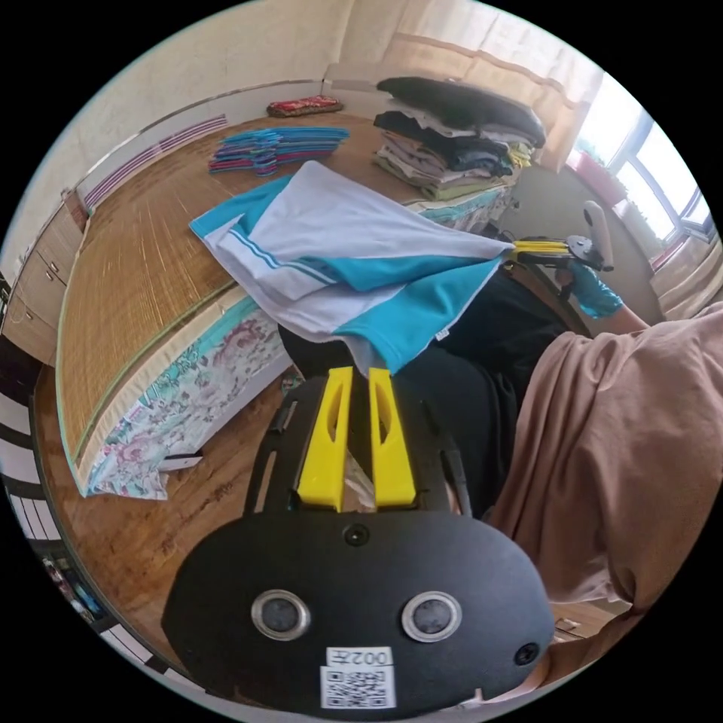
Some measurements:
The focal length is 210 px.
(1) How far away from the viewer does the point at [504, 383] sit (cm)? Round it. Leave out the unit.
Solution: 27
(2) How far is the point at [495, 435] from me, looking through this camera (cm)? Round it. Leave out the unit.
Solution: 23
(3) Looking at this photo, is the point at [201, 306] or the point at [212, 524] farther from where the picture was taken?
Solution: point at [212, 524]
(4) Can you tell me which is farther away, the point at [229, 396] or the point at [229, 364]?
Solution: point at [229, 396]
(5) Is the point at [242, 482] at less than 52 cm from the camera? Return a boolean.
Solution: false
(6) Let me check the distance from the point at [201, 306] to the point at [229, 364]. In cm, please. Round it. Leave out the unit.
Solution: 15
